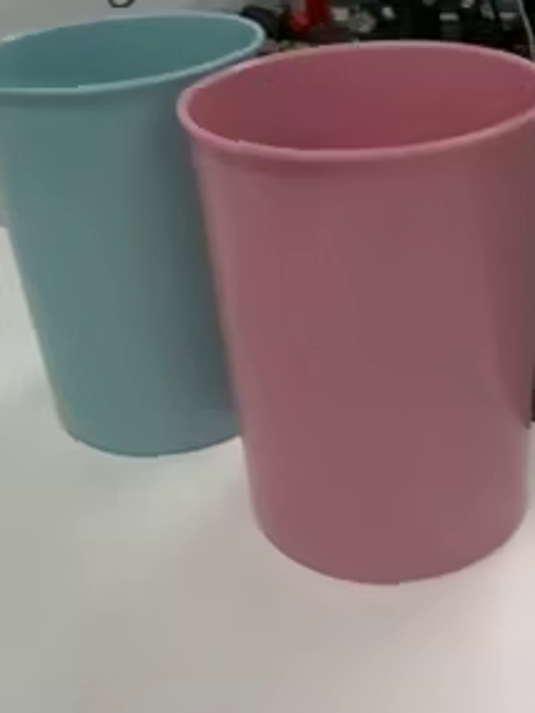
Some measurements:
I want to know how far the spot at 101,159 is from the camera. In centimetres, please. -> 49.1 centimeters.
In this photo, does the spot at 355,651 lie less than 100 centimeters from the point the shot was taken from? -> Yes.
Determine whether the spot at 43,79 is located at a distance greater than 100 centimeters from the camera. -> No.
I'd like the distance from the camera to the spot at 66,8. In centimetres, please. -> 183.5 centimeters.
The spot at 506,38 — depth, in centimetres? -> 104.2 centimeters.
